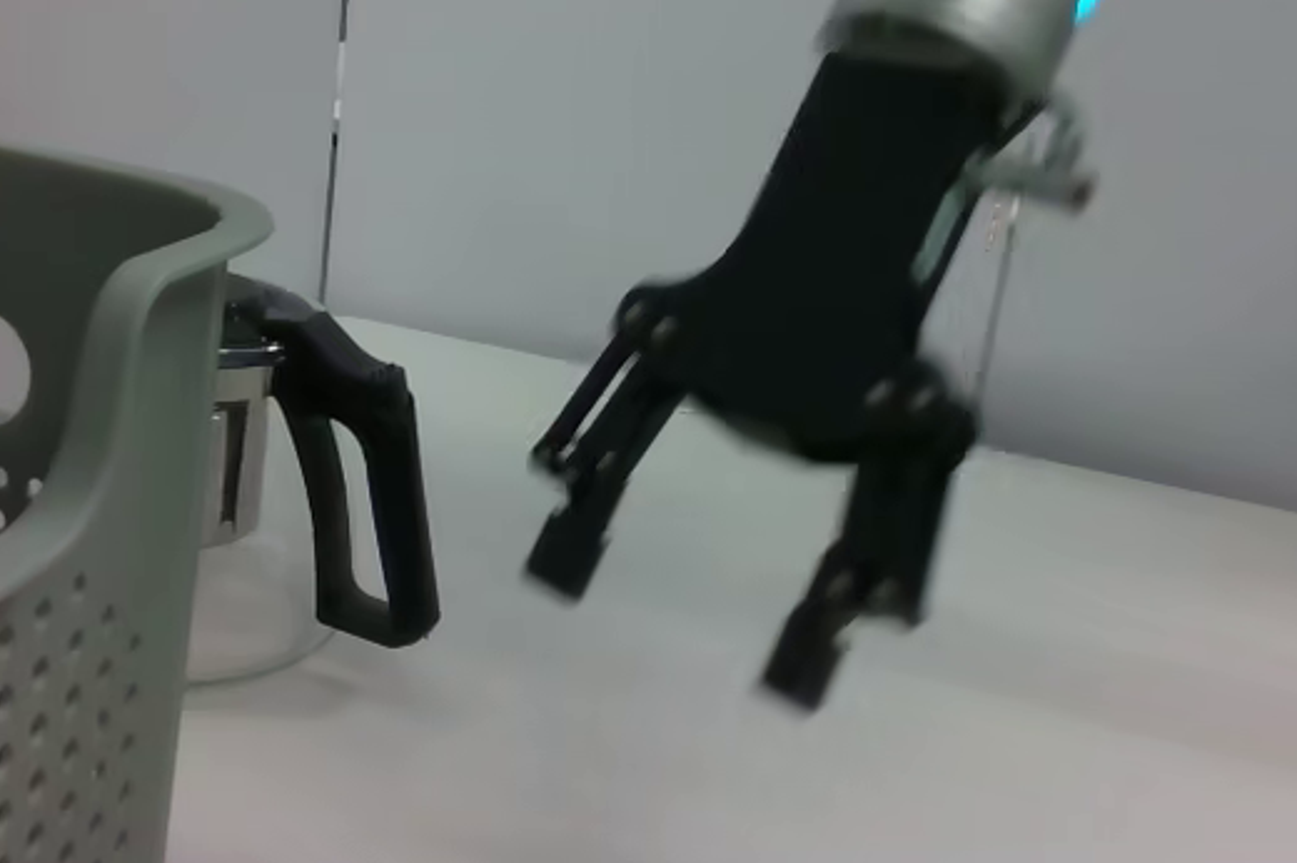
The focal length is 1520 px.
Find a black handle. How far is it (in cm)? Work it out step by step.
Position in the image: (330, 385)
Edge pixels: (307, 304), (404, 644)
Size in the image = sqrt((404 - 307)^2 + (644 - 304)^2) = 354 px
Physical size ≈ 11.5 cm
Distance from the camera = focal length * physical size / size in the image = 1520 * 11.5 / 354 = 49.4 cm
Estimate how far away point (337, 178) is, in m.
0.896
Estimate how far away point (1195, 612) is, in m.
0.659
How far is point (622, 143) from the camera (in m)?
0.857
